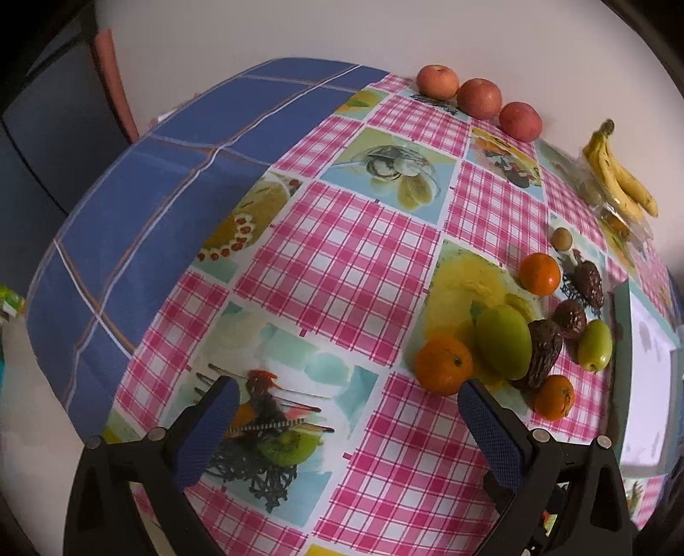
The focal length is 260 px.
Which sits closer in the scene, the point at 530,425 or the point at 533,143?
the point at 530,425

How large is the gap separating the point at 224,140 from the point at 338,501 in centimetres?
35.9

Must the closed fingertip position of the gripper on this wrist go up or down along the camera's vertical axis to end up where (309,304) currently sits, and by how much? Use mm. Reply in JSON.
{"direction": "up", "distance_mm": 32}

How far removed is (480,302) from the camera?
7.25 inches

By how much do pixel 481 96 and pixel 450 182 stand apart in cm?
22.2

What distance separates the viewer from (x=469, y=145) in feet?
0.859

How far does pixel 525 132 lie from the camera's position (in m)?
0.278

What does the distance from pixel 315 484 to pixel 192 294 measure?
0.505 ft

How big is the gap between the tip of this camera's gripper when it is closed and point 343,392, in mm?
32

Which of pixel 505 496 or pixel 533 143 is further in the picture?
pixel 533 143

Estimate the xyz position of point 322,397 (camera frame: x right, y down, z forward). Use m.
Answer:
(-0.015, 0.059, 0.152)

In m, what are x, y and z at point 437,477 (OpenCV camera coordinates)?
(0.058, 0.113, 0.134)

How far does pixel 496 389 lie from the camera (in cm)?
15.9

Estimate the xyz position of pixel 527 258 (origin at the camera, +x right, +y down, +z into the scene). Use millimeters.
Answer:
(152, -35, 181)

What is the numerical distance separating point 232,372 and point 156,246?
137mm

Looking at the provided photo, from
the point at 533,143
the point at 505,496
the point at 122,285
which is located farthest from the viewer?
the point at 533,143

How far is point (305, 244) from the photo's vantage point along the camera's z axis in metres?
0.191

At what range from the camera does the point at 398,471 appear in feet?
0.446

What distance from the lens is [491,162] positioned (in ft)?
0.829

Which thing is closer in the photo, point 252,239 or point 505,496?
point 505,496

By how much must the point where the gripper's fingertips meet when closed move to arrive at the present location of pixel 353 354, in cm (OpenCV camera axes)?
(0.4, -0.1, 3.3)

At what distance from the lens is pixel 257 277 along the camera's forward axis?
0.586ft

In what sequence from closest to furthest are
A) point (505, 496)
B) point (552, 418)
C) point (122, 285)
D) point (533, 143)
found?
point (505, 496) < point (552, 418) < point (122, 285) < point (533, 143)

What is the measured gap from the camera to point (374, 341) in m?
0.168

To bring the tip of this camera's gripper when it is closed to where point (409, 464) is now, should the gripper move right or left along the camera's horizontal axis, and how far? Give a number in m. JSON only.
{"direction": "right", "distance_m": 0.040}

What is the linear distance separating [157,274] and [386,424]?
0.673ft

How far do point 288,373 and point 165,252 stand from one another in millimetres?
148
